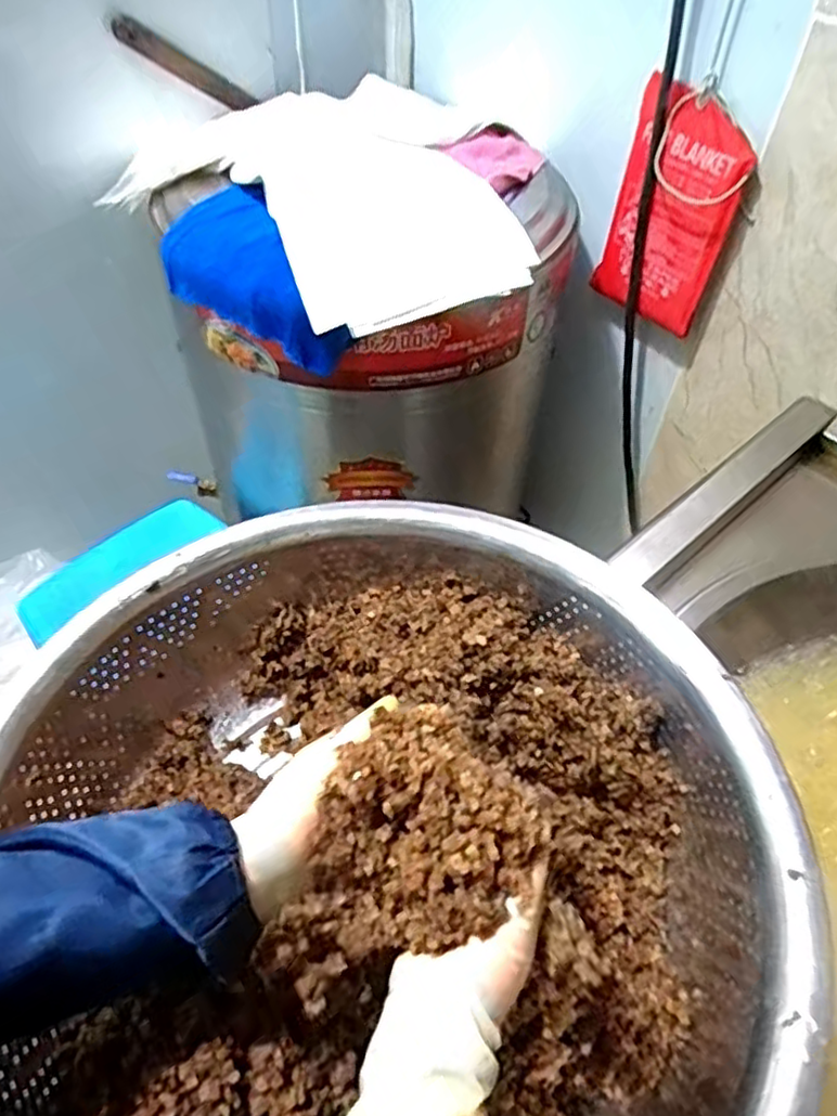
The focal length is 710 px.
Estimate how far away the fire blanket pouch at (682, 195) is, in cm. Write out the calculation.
Edge pixels: (709, 94), (622, 305)
Real size ≈ 32.7 cm
Apparent size = √((709 − 622)² + (305 − 94)²) = 228 px
Depth = focal length × real size / apparent size = 710 × 32.7 / 228 = 101.8 cm
